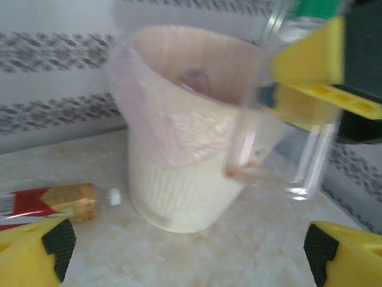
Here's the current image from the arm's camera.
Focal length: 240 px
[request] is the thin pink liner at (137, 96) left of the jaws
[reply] yes
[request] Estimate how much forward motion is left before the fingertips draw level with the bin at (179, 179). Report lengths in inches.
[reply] In the gripper's forward direction, the gap from the tips to the bin at (179, 179) measures 8.1 in.
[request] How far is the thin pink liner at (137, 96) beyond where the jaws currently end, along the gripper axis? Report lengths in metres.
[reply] Along the gripper's pointing direction, the thin pink liner at (137, 96) lies ahead of the fingertips by 0.176 m.
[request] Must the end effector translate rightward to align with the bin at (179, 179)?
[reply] no
